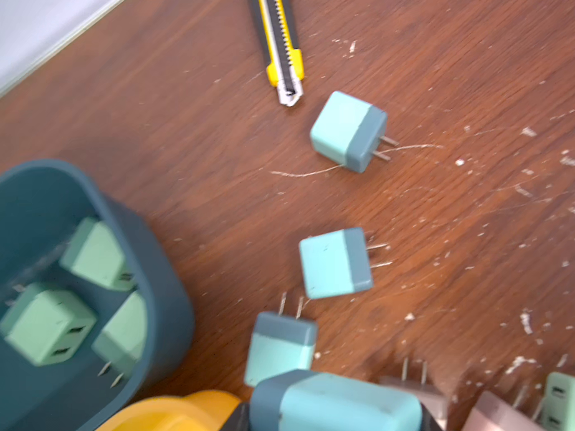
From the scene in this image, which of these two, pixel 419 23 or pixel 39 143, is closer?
pixel 419 23

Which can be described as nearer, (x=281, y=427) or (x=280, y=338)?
(x=281, y=427)

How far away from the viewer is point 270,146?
252 millimetres

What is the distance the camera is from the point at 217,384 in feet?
0.679

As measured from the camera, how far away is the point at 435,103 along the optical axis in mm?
228

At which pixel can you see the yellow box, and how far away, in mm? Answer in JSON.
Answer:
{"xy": [168, 427], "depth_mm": 202}

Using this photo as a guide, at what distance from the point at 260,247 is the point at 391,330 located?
117 mm

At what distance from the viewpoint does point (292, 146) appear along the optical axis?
0.247 meters

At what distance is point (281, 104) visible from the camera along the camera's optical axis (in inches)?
10.27

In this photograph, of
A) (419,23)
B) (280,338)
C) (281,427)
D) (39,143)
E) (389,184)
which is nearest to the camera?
(281,427)

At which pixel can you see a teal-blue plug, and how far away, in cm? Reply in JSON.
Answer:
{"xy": [338, 423], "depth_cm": 5.7}

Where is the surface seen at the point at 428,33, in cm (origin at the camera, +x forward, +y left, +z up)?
(24.8, -12.4, 14.7)

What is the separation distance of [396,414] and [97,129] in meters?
0.334

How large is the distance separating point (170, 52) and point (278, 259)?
220mm

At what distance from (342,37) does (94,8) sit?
10.30 inches

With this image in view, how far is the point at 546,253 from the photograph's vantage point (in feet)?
0.585

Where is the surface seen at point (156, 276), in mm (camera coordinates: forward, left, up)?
(188, 81, -37)

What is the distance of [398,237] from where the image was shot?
20.5cm

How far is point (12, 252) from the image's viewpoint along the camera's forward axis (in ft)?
0.819
